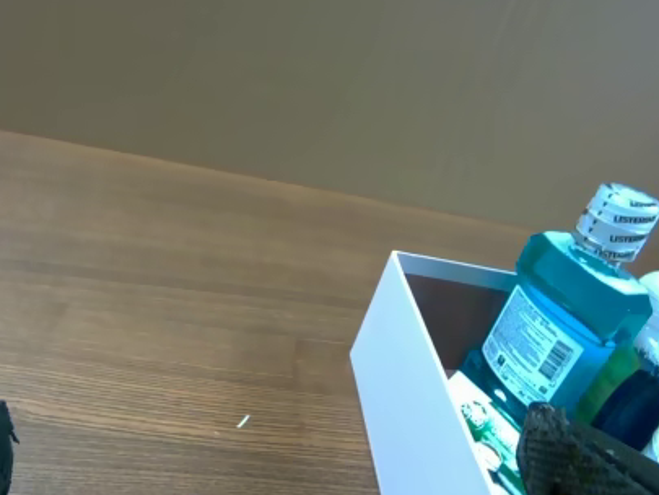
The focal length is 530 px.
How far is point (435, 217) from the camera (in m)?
0.65
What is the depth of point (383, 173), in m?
0.63
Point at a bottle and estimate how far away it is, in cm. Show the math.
Position in the image: (576, 311)
Edges: (517, 264), (629, 339)
Span in pixels = sqrt((629 - 517)^2 + (339 - 264)^2) = 135 px
Real span ≈ 7.3 cm
Depth = focal length * real span / span in pixels = 530 * 7.3 / 135 = 28.7 cm
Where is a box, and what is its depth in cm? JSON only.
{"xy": [438, 298], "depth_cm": 36.1}
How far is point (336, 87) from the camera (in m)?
0.58
